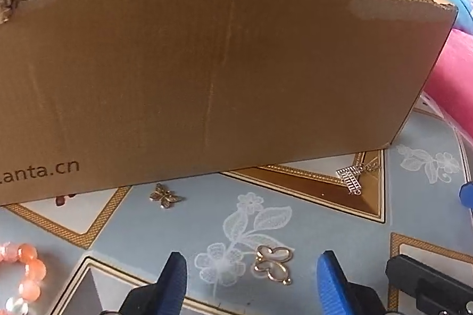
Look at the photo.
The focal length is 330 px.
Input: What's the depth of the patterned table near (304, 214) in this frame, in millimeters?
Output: 170 mm, roughly.
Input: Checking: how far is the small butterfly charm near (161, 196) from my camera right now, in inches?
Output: About 6.4 in.
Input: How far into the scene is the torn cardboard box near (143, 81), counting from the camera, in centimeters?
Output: 12.0 cm or so.
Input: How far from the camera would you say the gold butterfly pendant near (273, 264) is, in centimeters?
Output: 14.6 cm, roughly.
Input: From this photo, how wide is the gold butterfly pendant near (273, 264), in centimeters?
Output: 1.5 cm wide.
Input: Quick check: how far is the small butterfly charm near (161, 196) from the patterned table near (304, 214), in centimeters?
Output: ~7.5 cm
